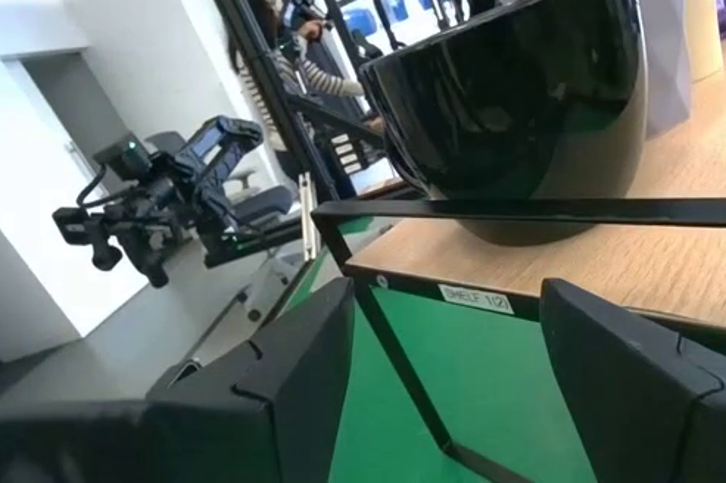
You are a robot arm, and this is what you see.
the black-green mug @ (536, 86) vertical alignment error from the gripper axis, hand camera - up: 4 cm
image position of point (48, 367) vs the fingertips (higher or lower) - lower
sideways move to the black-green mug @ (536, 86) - right: 3 cm
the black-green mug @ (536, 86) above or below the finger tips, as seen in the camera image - above
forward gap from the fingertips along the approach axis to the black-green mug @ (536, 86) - 6 cm
